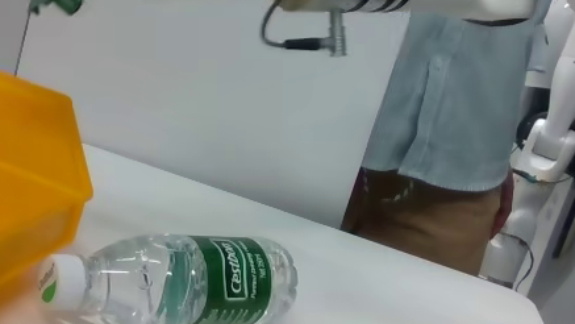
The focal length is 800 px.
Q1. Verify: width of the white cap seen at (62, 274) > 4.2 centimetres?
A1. No

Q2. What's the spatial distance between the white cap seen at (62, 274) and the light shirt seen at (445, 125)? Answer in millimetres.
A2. ~682 millimetres

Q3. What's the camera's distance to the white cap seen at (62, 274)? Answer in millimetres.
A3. ~469 millimetres

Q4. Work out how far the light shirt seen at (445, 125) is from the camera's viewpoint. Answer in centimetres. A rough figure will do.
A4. ~102 centimetres

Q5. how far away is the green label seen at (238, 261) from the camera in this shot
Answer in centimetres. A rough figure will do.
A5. ~53 centimetres

